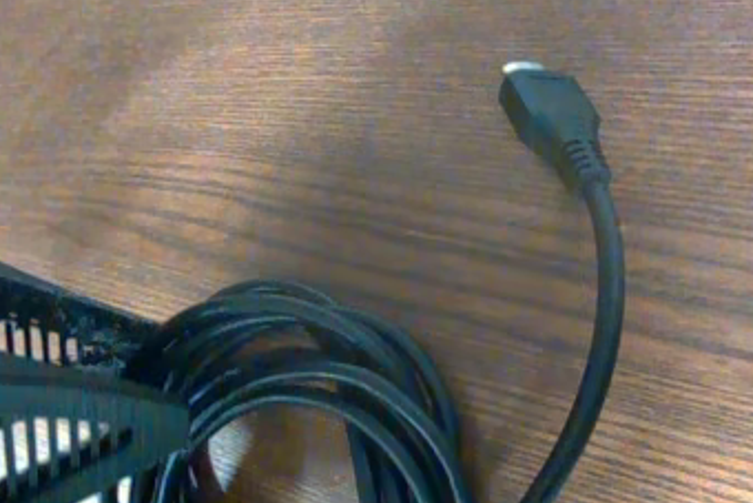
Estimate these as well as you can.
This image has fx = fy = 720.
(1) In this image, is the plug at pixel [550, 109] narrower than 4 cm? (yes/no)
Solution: Yes
